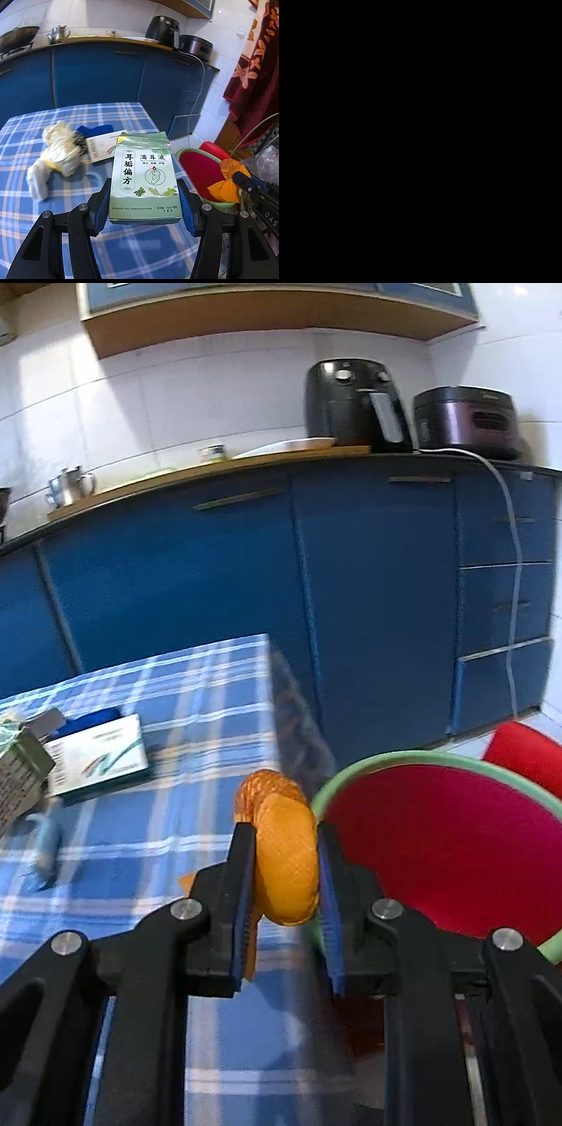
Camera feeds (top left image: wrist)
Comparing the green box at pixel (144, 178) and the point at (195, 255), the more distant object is the point at (195, 255).
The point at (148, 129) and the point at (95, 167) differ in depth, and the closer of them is the point at (95, 167).
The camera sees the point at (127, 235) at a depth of 16 centimeters.
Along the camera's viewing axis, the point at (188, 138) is 136 centimeters out.
